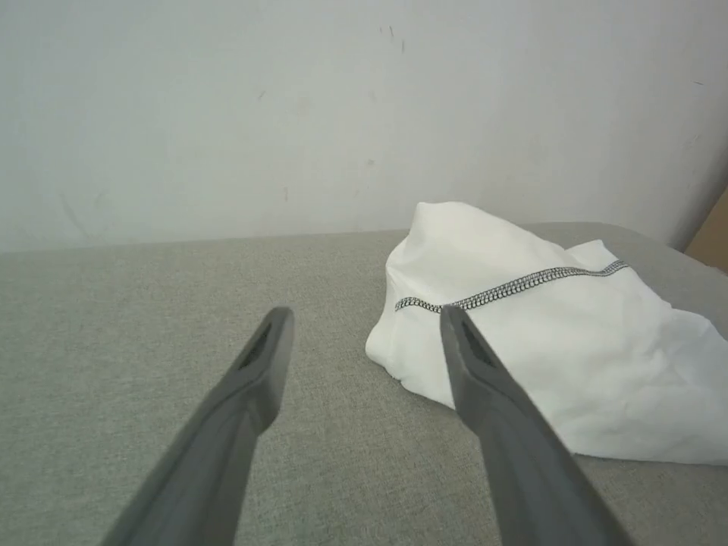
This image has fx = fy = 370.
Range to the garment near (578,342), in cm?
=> 19.7 cm, roughly.
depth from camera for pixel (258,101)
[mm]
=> Maybe 468 mm.
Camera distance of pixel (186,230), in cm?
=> The camera is 53.1 cm from pixel (186,230).
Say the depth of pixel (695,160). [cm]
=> I'd say 82.2 cm.
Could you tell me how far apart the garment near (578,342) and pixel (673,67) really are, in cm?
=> ~76.9 cm
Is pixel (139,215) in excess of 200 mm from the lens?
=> yes
